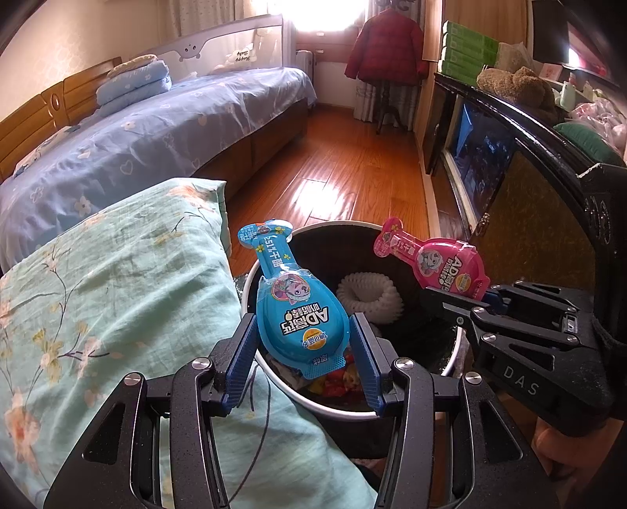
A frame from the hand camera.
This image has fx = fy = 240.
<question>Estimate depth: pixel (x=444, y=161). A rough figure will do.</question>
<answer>32 inches</answer>
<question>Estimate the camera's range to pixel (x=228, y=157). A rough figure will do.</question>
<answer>33 inches</answer>
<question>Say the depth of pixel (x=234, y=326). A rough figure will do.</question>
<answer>7 inches</answer>
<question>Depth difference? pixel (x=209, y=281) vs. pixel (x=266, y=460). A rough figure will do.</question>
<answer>4 inches</answer>
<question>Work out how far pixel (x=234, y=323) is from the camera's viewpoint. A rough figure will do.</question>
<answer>7 inches</answer>
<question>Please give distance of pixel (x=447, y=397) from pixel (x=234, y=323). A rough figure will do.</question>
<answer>6 inches</answer>
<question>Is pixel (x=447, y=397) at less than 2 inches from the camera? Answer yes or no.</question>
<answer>no</answer>
